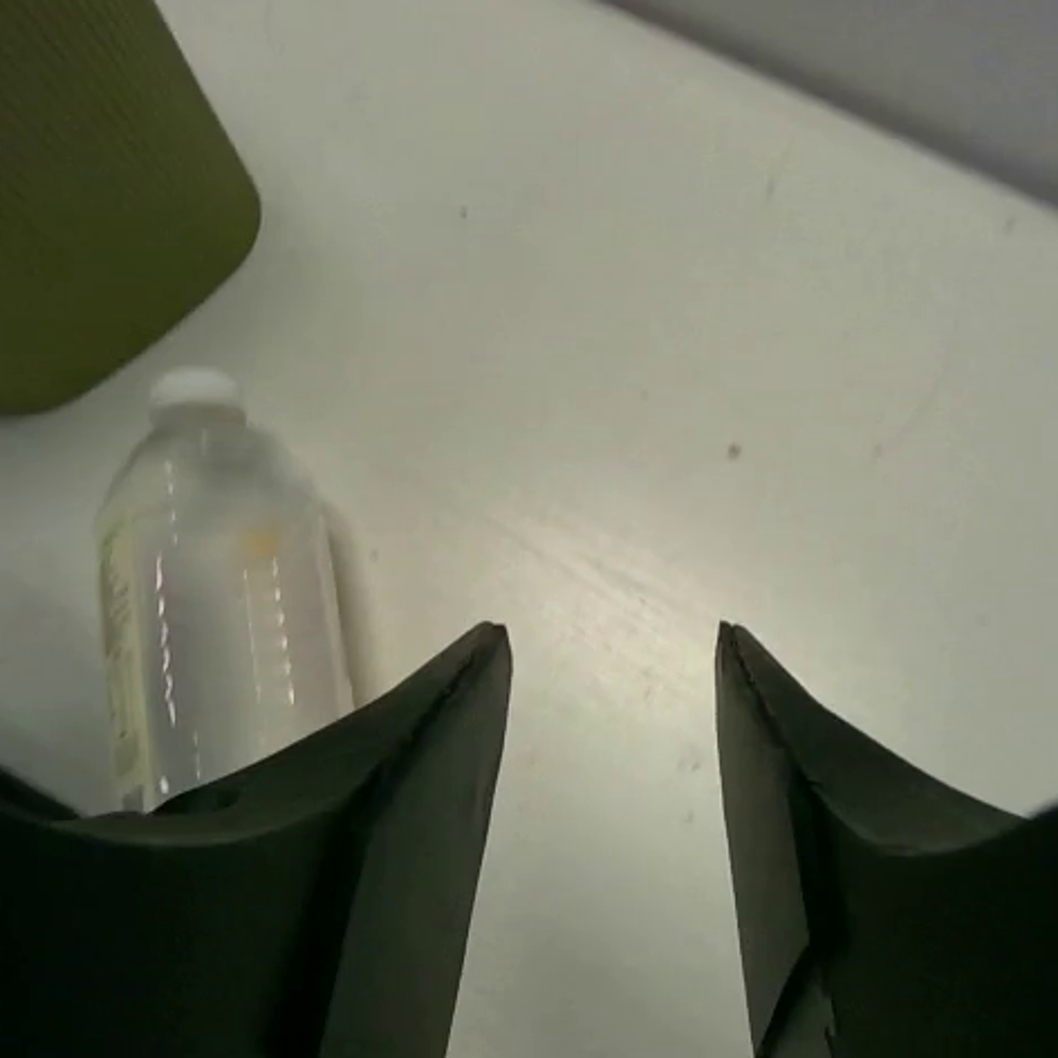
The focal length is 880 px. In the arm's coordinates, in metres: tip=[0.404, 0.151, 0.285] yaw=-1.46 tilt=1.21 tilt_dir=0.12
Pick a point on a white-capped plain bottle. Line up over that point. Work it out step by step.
White-capped plain bottle: pixel (216, 568)
Going straight down, the gripper lands at: (648, 766)
Offset right in the picture ≈ -0.177 m
Offset up in the picture ≈ 0.072 m
Picture right, in the arm's axes = (cos(yaw), sin(yaw)) = (cos(-1.46), sin(-1.46)) = (0.111, -0.994)
Picture up, in the arm's axes = (-sin(yaw), cos(yaw)) = (0.994, 0.111)
Move = offset right × picture right + offset up × picture up = -0.177 × (0.111, -0.994) + 0.072 × (0.994, 0.111) = (0.052, 0.184) m
New position = tip + move = (0.404, 0.151) + (0.052, 0.184) = (0.456, 0.335) m
Length of the move = √(0.052² + 0.184²) = 0.191 m
Already lined up (within 0.02 m)? 0.191 ≥ 0.02, so no
